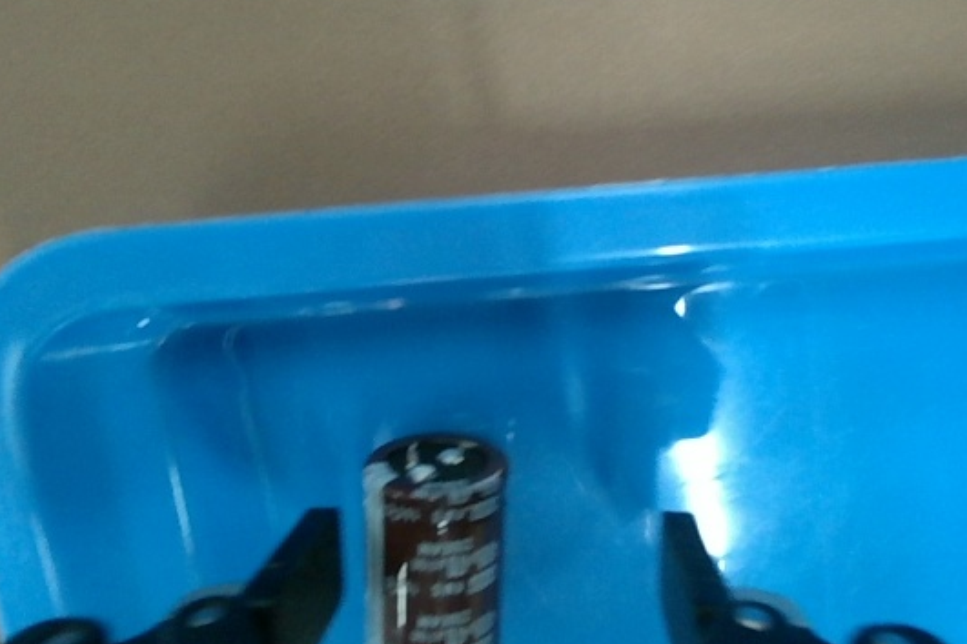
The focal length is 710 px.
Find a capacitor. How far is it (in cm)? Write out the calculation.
Position in the image: (434, 488)
Opposite edges: (368, 563), (499, 563)
Size in the image = 499 - 368 = 131 px
True size: about 2.6 cm
Depth = focal length * true size / size in the image = 710 * 2.6 / 131 = 14.1 cm
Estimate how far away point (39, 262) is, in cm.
12.2
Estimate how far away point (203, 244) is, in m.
0.121
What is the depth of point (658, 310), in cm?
15.7
